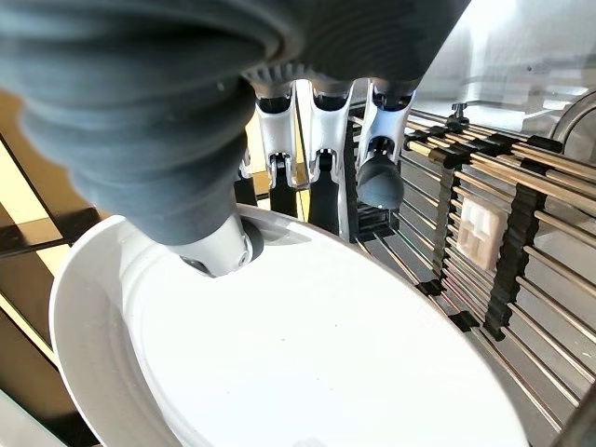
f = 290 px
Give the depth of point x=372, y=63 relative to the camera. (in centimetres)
approximately 8 cm
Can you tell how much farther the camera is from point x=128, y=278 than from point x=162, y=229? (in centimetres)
approximately 8 cm
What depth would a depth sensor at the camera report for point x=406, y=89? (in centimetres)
approximately 11 cm
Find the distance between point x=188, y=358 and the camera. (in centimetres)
approximately 17 cm
